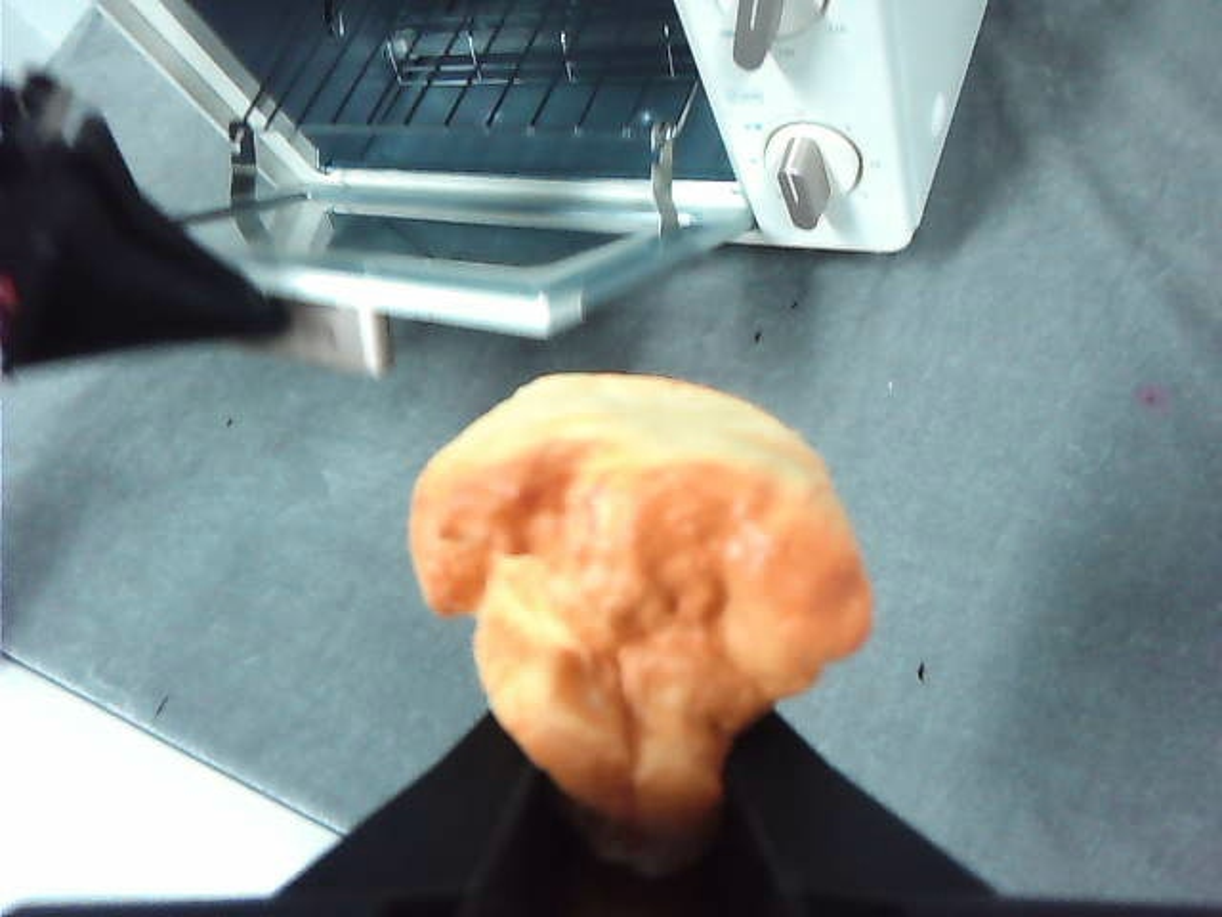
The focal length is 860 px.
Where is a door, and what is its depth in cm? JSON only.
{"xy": [480, 295], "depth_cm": 27.9}
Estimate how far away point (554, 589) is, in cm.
8.4
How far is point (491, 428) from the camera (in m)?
0.09
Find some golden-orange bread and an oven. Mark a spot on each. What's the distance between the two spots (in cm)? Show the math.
Golden-orange bread: pixel (640, 554), depth ≈ 8.1 cm
Oven: pixel (860, 115), depth ≈ 29.6 cm
Gap in the image plane ≈ 14.8 cm
Depth gap = 29.6 - 8.1 = 21.5 cm
Distance = √(gap in the image plane² + depth gap²) = √(14.8² + 21.5²) = 26.1 cm
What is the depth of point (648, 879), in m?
0.09
